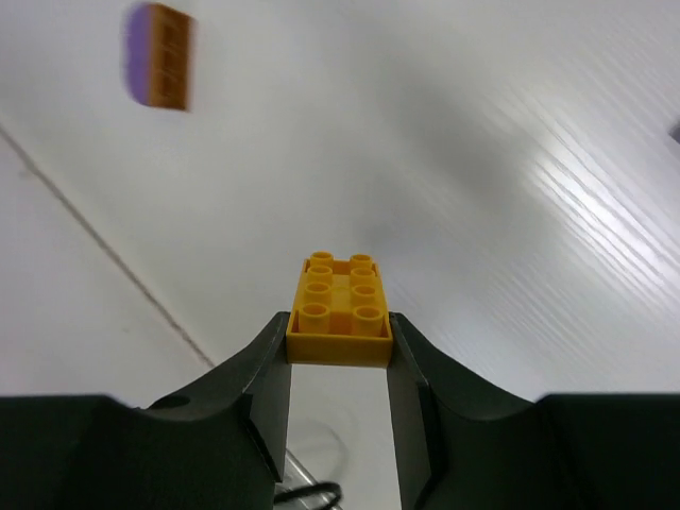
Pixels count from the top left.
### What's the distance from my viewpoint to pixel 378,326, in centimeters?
13.0 cm

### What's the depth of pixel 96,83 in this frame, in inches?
12.9 in

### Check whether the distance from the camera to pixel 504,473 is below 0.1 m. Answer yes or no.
yes

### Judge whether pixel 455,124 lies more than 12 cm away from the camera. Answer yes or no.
yes

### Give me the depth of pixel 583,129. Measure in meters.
0.223 m

